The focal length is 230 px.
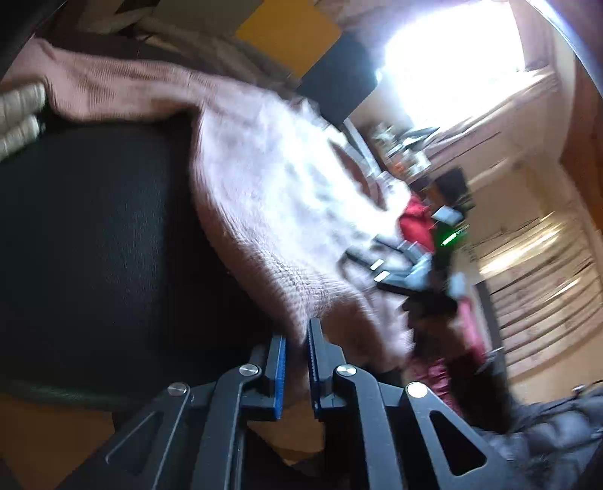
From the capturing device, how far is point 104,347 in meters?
0.097

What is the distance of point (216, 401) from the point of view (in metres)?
0.061

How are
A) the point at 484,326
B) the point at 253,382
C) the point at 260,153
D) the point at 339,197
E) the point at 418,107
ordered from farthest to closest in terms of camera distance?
the point at 484,326, the point at 418,107, the point at 339,197, the point at 260,153, the point at 253,382

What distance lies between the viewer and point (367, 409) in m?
0.058

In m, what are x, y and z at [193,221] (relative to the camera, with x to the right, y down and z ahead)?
(-0.086, -0.035, 0.181)

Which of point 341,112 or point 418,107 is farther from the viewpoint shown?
point 418,107

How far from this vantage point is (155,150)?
17.8 cm

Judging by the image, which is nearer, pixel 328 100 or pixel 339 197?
pixel 339 197

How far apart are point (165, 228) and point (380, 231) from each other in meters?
0.408

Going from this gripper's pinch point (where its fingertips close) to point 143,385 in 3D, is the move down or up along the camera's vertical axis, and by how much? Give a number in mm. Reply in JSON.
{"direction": "down", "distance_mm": 41}

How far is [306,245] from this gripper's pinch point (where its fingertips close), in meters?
0.136

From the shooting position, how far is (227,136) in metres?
0.246

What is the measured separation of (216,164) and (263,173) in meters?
0.068

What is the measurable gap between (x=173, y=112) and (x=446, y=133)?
6.495 ft

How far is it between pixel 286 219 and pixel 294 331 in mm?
157

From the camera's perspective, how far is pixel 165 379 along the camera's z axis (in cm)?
11.8

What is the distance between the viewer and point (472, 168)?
2034 mm

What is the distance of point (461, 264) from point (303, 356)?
334.6 cm

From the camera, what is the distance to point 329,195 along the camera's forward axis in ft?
1.206

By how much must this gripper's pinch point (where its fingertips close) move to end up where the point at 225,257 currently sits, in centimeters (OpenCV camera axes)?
(-4.3, -3.8, 1.0)

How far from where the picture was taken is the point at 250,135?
281 millimetres

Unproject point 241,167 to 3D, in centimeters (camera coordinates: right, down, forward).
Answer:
(-6.1, -10.6, 23.9)

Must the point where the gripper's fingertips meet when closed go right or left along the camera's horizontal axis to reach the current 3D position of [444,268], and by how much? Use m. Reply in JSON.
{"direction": "right", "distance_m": 0.179}

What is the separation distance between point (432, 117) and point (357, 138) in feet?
3.355

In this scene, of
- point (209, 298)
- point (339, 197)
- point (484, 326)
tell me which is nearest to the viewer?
point (209, 298)

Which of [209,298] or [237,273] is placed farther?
[209,298]

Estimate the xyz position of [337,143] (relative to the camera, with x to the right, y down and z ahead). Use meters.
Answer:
(0.104, -0.298, 0.524)
